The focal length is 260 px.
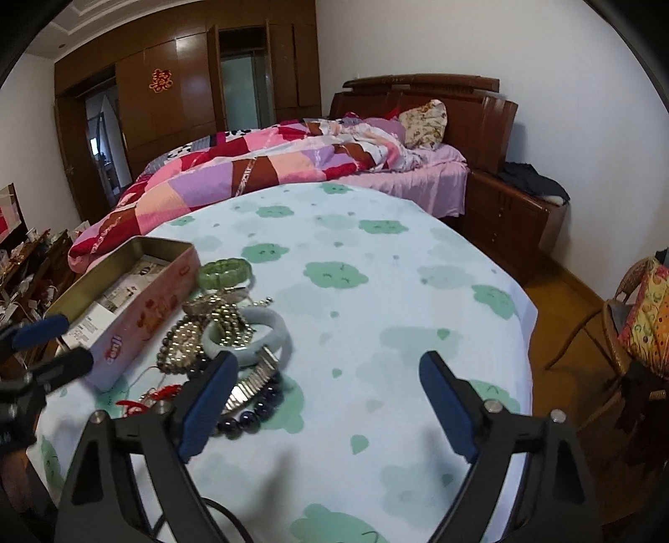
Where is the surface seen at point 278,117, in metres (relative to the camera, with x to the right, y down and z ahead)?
(-0.609, -2.130, 2.718)

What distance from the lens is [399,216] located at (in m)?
0.368

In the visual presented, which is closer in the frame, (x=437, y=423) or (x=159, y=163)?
(x=437, y=423)

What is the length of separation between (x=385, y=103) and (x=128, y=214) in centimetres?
198.2

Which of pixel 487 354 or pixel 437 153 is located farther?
pixel 437 153

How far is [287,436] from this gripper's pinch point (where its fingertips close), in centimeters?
7.2

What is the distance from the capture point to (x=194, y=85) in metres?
2.049

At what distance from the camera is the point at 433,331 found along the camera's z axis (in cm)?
20.3

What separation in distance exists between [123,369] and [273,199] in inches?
14.97

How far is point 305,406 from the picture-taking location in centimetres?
16.6

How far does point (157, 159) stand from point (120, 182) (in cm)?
287.9

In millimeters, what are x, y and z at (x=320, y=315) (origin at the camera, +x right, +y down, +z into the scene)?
(-6, 28, 235)

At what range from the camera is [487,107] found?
974mm

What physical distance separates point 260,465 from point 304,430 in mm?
39

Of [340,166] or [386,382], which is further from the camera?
[340,166]

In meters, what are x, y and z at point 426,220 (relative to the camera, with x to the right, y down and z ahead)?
(0.149, -0.097, 0.355)

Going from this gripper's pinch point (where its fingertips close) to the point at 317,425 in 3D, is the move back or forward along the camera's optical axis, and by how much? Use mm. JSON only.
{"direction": "forward", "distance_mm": 24}

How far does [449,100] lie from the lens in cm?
116.9

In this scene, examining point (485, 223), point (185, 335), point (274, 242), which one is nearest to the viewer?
point (185, 335)

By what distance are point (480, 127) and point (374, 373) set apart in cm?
155.7

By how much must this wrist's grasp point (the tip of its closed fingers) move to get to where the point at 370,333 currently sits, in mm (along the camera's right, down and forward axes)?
(36, 4, 84)

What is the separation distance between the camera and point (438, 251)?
294mm

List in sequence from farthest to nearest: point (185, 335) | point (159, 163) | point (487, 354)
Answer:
1. point (159, 163)
2. point (185, 335)
3. point (487, 354)

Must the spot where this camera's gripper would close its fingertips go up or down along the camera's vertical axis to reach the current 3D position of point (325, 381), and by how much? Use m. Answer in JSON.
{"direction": "down", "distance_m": 0.035}

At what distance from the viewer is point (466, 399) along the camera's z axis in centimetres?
7.2

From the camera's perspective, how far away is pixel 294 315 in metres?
0.239

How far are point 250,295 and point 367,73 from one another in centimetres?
277.2
